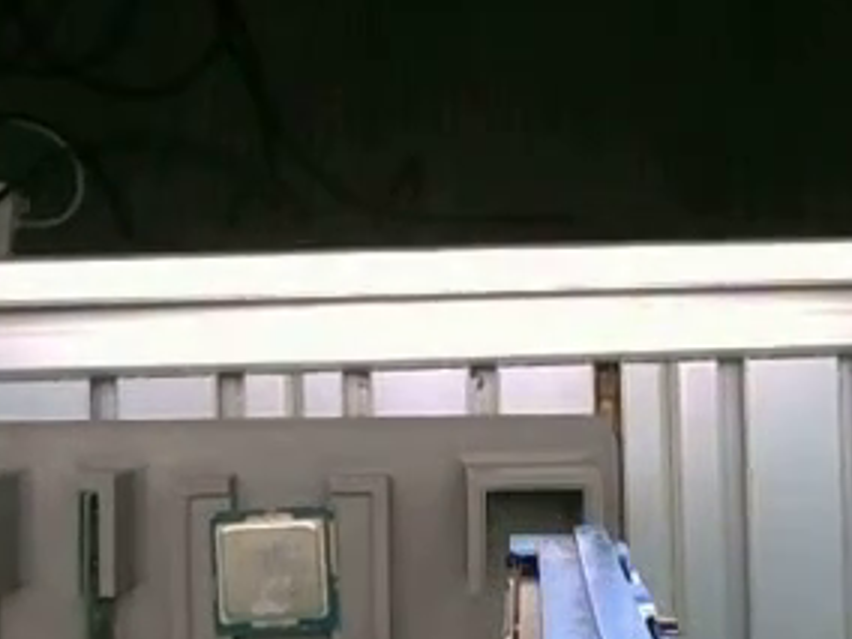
Ignore everything else; how wide is the square silver processor chip? Use metres. Return JSON.
Answer: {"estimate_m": 0.034}
Estimate how far from the lens the square silver processor chip is. Use metres. Return JSON.
Answer: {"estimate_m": 0.354}
